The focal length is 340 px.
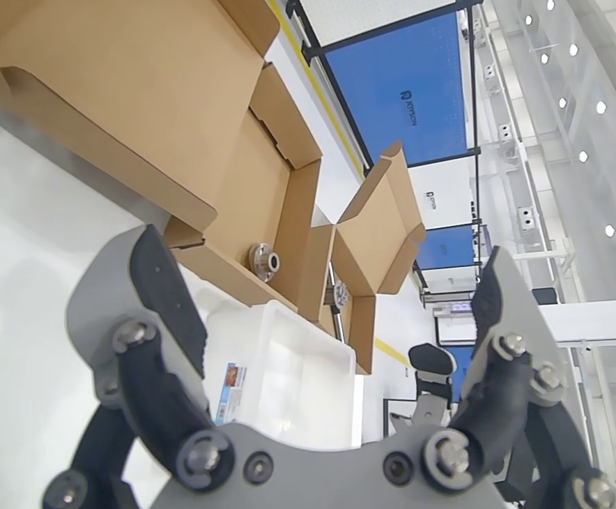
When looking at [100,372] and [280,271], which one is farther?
[280,271]

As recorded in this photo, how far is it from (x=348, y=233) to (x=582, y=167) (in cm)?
601.9

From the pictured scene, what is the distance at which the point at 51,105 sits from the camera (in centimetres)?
20.5

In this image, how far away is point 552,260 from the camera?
5.599 meters

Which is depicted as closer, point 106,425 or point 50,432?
point 106,425

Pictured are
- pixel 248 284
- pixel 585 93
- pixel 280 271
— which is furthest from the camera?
pixel 585 93

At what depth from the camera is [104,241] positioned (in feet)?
1.049

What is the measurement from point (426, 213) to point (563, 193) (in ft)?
9.791

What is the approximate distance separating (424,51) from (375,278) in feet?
6.860

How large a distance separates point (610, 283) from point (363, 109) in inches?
194.78

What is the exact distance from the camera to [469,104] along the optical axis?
2.717 m

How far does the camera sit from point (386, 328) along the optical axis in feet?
11.744

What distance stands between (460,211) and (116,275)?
419.5 cm

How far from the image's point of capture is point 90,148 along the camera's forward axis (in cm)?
24.4

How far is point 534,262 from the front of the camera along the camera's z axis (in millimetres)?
5720

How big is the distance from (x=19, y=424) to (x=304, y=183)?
499 millimetres

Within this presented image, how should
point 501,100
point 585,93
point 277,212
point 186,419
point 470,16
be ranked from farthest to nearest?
point 501,100
point 585,93
point 470,16
point 277,212
point 186,419

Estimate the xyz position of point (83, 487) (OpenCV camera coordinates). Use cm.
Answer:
(-4.6, 4.8, 7.0)

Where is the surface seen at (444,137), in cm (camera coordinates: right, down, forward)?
(124.3, -106.4, 291.5)

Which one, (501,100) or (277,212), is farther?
(501,100)

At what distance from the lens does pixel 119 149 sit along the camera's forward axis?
0.242 m

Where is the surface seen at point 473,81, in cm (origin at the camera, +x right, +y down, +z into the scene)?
(123.1, -128.5, 232.2)

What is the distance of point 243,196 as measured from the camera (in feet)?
1.725
